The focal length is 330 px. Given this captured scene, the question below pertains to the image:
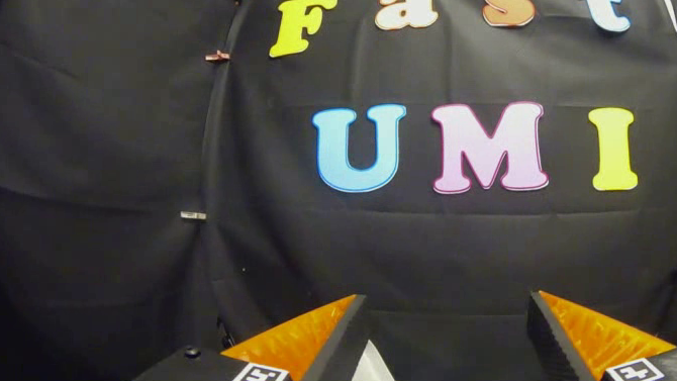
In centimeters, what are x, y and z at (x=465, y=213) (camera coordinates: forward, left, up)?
(93.7, -37.4, -8.5)

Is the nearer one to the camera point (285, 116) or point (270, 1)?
point (285, 116)

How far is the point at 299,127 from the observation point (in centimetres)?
121.3

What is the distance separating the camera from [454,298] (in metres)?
0.940

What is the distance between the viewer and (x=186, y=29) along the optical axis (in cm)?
127.8

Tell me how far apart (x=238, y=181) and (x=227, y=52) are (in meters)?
0.774

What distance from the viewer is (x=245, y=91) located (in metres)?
1.351

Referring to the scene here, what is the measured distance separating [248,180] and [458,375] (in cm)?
110.5

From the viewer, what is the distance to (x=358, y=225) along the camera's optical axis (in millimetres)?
1067

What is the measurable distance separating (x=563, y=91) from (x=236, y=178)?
4.155 feet

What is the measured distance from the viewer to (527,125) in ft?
2.942

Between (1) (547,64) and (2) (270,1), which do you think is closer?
(1) (547,64)

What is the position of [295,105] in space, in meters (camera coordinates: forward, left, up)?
(1.240, 0.179, 0.362)

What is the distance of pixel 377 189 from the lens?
1.057 meters

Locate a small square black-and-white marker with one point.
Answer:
(261, 377)

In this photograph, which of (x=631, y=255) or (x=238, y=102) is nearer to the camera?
(x=631, y=255)

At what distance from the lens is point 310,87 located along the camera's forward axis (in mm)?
1233

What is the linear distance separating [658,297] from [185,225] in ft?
5.713
